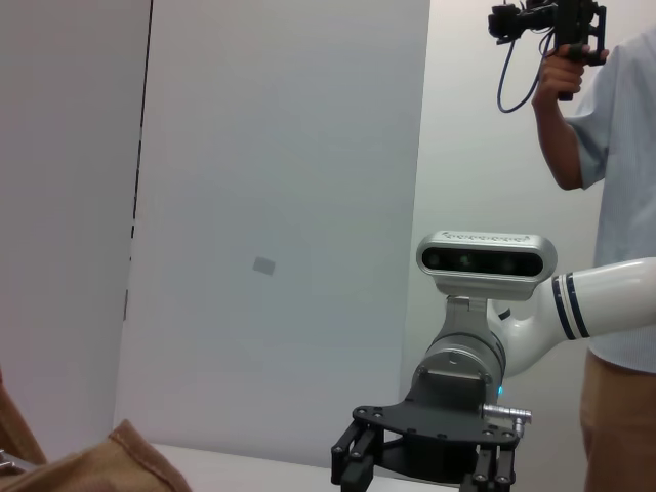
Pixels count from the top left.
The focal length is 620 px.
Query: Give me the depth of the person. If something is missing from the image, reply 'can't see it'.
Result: 932 mm
